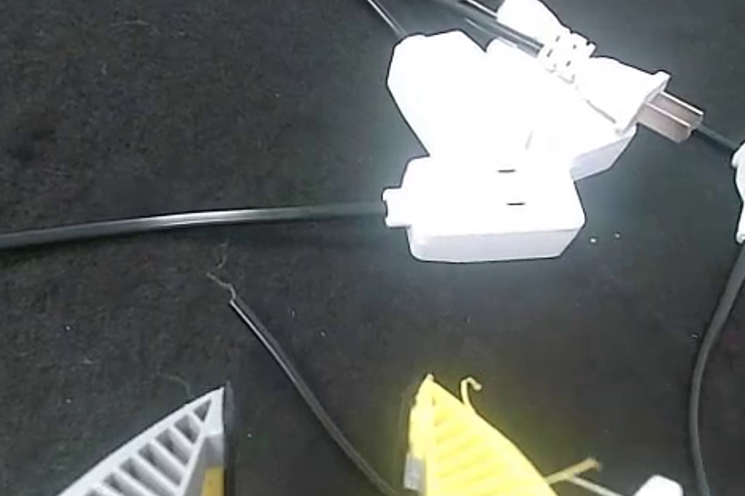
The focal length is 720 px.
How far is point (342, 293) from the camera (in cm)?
21.1
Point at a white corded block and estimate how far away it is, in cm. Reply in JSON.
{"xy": [463, 212], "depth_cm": 20.9}
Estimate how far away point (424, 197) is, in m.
0.212
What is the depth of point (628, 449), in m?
0.198
